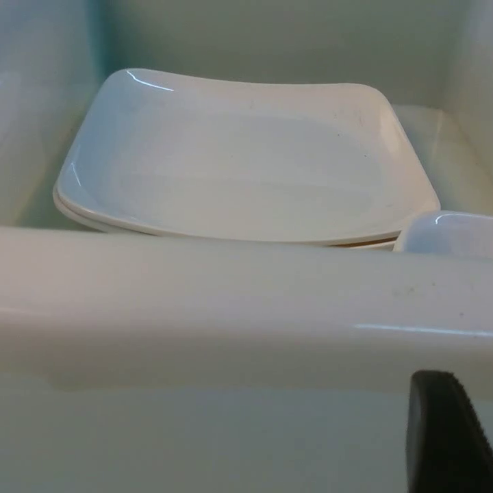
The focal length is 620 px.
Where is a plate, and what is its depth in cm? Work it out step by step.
Position in the image: (209, 158)
Opposite edges: (72, 147), (423, 171)
Size in the image = √((423 - 72)² + (171 - 147)²) = 352 px
Physical size ≈ 22.5 cm
Depth = focal length · physical size / size in the image = 620 · 22.5 / 352 = 39.6 cm
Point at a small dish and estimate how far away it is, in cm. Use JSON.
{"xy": [455, 233], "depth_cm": 31.1}
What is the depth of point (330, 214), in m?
0.389
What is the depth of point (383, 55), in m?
0.551
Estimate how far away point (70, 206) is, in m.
0.338
